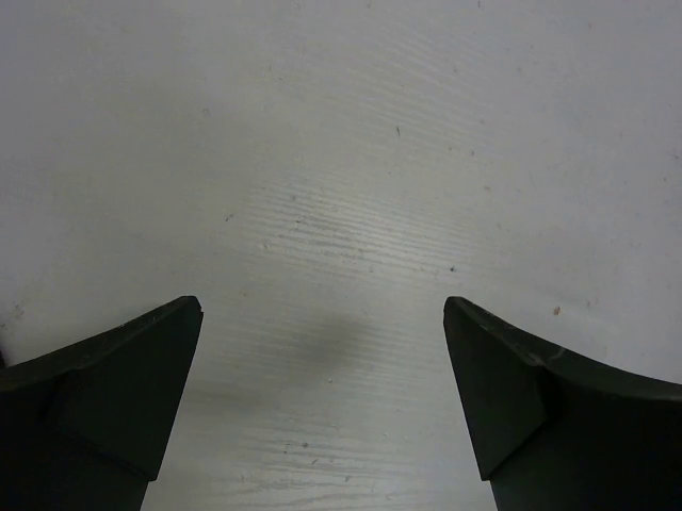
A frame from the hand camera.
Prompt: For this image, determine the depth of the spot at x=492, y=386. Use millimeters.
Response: I'd estimate 105 millimeters.

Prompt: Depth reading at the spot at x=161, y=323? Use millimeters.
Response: About 117 millimeters from the camera.

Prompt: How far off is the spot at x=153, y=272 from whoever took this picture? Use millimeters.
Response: I'd estimate 163 millimeters.

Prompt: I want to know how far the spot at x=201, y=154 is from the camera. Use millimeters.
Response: The depth is 172 millimeters.

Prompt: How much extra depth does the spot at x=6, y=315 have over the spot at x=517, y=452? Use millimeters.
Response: The gap is 54 millimeters.

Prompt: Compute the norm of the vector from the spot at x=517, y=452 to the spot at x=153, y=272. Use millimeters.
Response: They're about 139 millimeters apart.

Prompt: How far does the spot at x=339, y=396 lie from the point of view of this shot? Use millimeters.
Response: Its depth is about 184 millimeters.

